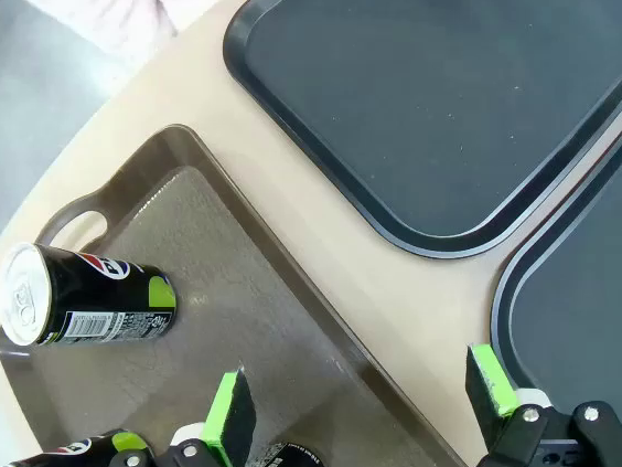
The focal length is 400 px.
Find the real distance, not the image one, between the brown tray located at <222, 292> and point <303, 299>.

Roughly 56mm

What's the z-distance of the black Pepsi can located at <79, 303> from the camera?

Roughly 175mm

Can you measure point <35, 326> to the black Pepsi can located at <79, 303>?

Roughly 27mm

